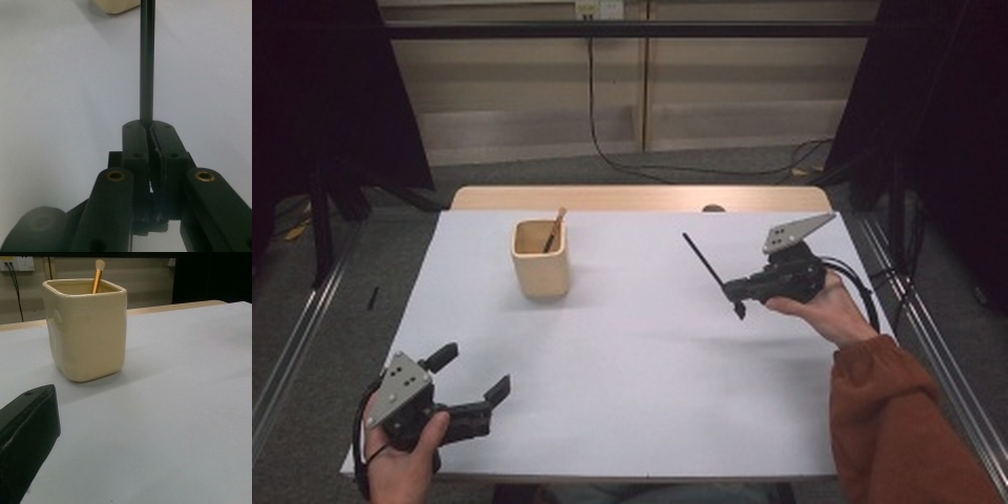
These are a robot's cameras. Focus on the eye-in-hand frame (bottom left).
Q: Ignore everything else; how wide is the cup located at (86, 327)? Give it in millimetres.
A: 95 mm
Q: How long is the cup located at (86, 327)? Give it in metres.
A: 0.137 m
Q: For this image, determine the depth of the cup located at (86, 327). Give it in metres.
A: 0.250 m
